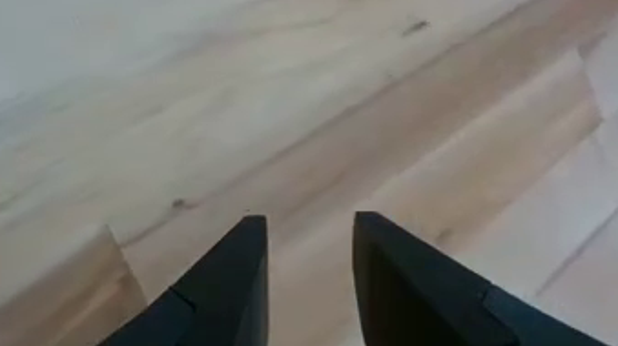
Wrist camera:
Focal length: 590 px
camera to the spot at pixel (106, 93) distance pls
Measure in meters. Roughly 0.180 metres.
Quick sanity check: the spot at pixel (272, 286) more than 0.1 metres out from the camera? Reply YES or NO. YES.
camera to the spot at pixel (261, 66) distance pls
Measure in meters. Roughly 0.213 metres.
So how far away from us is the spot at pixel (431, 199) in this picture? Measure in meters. Roughly 0.259 metres.
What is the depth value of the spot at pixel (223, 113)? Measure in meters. Roughly 0.203 metres.
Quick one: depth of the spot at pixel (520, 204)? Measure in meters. Roughly 0.293 metres.
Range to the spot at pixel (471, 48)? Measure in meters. Roughly 0.280 metres.
